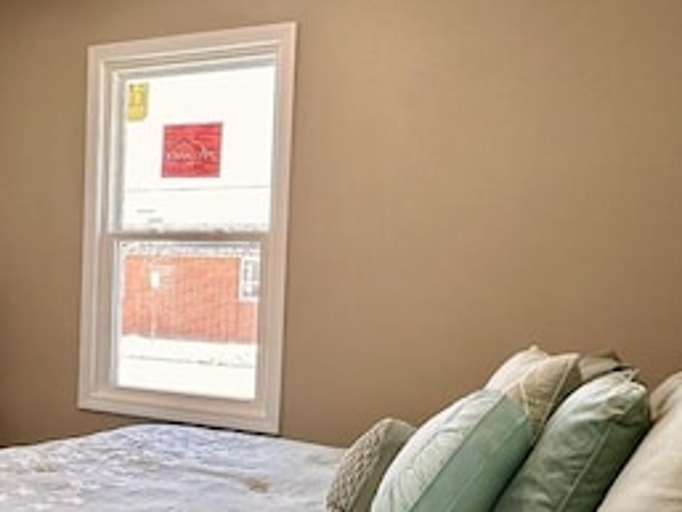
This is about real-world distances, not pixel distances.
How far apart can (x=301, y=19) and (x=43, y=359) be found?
175cm

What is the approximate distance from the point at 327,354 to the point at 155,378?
80 cm

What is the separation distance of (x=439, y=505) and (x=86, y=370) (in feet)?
7.85

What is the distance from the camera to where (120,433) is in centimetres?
269

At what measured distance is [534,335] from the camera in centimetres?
300

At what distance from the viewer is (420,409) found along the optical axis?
3131mm

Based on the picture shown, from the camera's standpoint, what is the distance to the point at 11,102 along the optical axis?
3.84 m

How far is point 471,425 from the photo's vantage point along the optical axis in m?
1.59

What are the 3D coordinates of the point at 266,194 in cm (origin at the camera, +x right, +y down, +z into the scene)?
(-29, -23, 343)

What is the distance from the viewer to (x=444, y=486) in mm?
1581

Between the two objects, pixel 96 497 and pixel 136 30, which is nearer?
pixel 96 497

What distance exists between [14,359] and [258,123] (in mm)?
1495

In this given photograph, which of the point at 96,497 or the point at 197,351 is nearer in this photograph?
the point at 96,497

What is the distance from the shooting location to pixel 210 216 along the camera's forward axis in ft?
11.6

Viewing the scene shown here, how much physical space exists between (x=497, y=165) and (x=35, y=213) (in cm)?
194

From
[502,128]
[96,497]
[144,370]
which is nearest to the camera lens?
[96,497]

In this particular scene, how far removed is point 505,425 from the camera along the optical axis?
5.22 feet

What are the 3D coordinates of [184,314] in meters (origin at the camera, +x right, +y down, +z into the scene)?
(-0.63, 0.24, 3.56)

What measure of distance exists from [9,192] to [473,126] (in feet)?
6.62

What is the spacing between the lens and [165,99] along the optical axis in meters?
3.64

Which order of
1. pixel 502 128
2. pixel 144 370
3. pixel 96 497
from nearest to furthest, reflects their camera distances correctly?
pixel 96 497
pixel 502 128
pixel 144 370

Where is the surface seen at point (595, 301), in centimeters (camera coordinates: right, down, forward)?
(78, 15, 295)

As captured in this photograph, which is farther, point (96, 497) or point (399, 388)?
point (399, 388)
